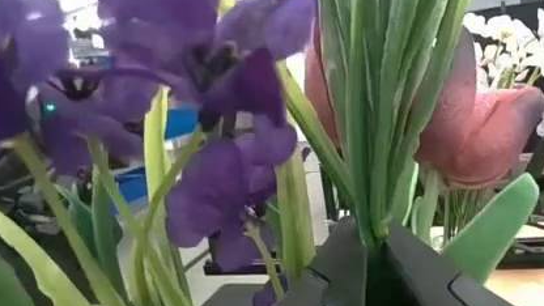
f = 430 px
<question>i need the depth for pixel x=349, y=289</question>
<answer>About 66 mm.</answer>
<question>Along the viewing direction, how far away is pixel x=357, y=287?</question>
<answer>About 67 mm.</answer>
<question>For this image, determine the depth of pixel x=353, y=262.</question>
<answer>About 76 mm.</answer>
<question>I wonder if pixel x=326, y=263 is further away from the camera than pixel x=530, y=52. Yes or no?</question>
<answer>No.</answer>
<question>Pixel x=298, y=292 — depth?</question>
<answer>About 66 mm.</answer>
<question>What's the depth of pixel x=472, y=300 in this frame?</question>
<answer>About 61 mm.</answer>
